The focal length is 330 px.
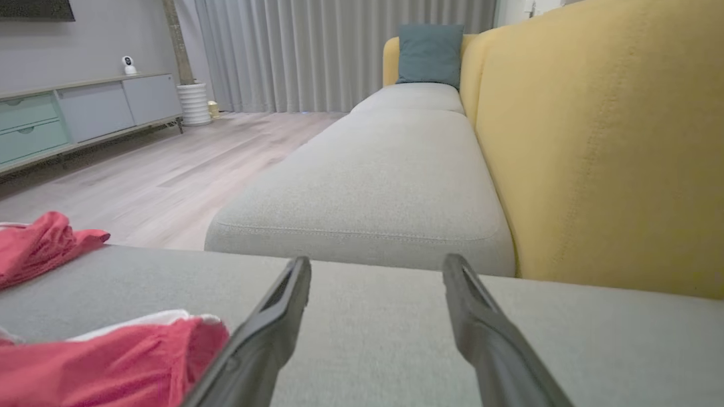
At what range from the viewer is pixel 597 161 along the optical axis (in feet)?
1.247

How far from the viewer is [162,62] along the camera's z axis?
3235mm

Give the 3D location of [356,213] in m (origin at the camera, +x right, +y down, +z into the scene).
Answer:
(-0.008, 0.018, 0.566)

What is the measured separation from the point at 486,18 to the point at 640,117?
337.2 centimetres

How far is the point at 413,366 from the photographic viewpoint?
23.6 centimetres

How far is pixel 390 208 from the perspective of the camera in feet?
1.871

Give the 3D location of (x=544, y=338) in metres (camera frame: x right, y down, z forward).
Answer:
(0.154, 0.114, 0.261)

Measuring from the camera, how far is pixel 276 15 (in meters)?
3.528

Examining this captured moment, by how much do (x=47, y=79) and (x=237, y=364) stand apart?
3134mm

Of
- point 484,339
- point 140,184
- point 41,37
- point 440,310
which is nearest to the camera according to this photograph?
point 484,339

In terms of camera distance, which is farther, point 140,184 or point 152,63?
point 152,63

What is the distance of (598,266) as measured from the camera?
0.415 m

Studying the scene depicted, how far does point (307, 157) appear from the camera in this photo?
847mm

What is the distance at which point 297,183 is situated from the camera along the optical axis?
0.673m

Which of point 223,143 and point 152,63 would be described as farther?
point 152,63

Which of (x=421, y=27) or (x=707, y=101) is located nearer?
(x=707, y=101)

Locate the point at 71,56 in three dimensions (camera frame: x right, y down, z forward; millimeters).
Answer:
(-2051, -1042, 2420)

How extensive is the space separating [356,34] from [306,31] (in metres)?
0.525

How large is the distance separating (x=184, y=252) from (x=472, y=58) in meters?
1.704

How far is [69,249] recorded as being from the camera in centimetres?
43.7

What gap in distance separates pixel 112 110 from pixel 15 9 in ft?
2.331

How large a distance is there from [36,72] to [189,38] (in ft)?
5.259

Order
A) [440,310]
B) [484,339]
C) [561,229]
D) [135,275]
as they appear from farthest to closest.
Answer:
[561,229] > [135,275] > [440,310] > [484,339]
